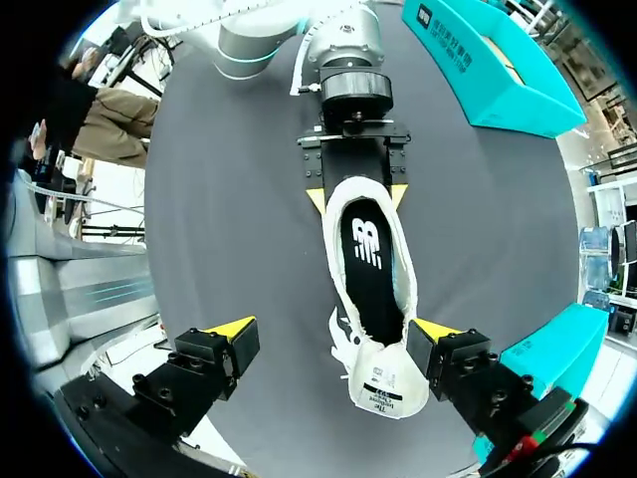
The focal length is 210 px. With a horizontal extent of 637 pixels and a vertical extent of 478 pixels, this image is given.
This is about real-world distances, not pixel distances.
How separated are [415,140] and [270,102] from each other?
24.6 cm

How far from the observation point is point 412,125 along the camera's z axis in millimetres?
267

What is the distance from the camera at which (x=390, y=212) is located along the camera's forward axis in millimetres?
188

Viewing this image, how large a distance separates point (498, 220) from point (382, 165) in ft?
0.685

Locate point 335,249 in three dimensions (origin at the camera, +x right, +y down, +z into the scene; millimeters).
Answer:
(1, 4, 208)

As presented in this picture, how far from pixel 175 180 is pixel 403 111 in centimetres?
41.9

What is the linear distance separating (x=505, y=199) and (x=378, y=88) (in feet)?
0.918

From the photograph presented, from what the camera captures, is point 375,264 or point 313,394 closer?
point 375,264

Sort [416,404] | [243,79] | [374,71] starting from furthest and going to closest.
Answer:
[243,79]
[374,71]
[416,404]

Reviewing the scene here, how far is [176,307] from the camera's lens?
0.990 ft

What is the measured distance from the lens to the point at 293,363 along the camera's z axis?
0.942 feet

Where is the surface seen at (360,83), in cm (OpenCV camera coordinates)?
(2.2, -13.7, 13.7)

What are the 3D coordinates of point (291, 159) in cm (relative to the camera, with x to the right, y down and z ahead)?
(-6.3, -12.3, 28.1)

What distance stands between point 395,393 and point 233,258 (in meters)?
0.275

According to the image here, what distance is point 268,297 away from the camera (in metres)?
0.287

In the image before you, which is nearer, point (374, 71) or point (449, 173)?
point (374, 71)

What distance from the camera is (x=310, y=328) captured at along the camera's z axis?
0.284m

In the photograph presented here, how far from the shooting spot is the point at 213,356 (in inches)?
2.39

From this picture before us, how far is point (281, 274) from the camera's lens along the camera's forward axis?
0.934 ft

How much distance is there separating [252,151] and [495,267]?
1.395ft

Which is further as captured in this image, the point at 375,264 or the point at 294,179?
the point at 294,179

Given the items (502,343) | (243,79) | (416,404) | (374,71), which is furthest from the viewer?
(243,79)

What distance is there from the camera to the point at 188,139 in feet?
0.967
